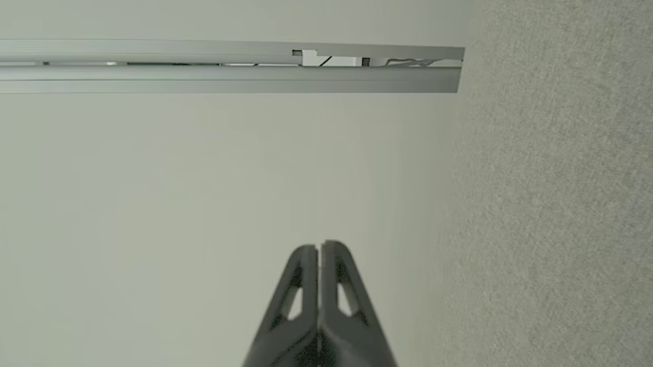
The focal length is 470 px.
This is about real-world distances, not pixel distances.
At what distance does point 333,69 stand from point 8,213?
53.2cm

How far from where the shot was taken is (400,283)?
0.832m

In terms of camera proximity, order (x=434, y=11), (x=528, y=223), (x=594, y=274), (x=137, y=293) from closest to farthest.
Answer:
(x=594, y=274) → (x=528, y=223) → (x=434, y=11) → (x=137, y=293)

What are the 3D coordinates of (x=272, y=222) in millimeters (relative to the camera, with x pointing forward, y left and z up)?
(750, 90, -64)

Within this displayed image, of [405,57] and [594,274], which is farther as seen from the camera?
[405,57]

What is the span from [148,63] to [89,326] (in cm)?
48.1

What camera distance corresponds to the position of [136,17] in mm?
606

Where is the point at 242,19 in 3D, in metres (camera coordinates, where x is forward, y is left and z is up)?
(0.619, 0.115, 0.218)

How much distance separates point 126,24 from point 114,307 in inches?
18.74

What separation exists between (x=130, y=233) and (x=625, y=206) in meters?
0.697

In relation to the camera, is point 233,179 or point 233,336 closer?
point 233,179

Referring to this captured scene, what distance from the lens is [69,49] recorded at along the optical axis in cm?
59.8

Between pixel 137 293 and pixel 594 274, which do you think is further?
pixel 137 293

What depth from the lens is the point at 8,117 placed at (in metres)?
0.620

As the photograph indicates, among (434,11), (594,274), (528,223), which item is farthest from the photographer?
(434,11)

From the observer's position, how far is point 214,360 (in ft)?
2.872

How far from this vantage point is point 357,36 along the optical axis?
641 mm

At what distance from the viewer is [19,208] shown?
684 mm

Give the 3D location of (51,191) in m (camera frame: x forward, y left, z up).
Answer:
(0.678, 0.410, -0.012)

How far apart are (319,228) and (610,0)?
1.944 feet

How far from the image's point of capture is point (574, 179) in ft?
0.755

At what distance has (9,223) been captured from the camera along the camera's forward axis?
69.2 centimetres

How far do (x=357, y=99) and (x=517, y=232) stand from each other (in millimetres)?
414
